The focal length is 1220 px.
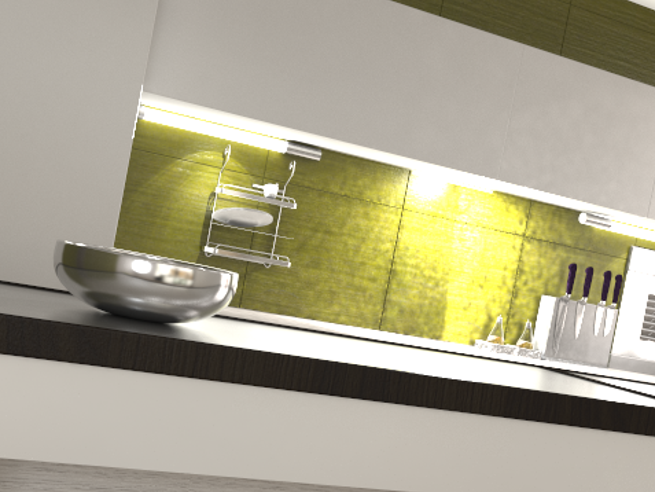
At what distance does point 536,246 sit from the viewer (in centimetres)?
434

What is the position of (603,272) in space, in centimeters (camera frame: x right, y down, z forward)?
(103, 10, 450)

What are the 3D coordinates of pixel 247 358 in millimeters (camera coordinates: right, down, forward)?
(-119, 167, 1815)

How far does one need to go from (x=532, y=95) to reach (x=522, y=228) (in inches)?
23.9

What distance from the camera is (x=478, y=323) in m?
4.25

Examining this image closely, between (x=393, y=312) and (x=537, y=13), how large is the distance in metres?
1.16

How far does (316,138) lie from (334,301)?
62cm

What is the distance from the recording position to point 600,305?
4.31 m

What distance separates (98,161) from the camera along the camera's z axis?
3.08 metres

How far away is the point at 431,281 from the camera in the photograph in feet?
13.6

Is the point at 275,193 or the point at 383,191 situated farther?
the point at 383,191

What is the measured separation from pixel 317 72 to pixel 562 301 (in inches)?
51.6

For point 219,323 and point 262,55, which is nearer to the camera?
point 219,323

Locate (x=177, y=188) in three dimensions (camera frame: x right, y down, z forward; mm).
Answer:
(-449, -170, 3682)

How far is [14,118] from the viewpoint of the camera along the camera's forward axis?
2973 millimetres

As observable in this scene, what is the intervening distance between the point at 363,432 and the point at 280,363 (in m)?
0.19

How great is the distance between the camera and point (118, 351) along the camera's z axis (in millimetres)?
1720

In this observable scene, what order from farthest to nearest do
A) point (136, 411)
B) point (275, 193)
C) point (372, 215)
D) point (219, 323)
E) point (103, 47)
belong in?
point (372, 215) → point (275, 193) → point (103, 47) → point (219, 323) → point (136, 411)

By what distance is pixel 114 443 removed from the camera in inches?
68.2

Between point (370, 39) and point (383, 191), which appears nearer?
point (370, 39)

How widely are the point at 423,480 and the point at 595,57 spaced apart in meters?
2.75

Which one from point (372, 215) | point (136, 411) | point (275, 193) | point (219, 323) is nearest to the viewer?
point (136, 411)

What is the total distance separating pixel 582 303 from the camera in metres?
4.27
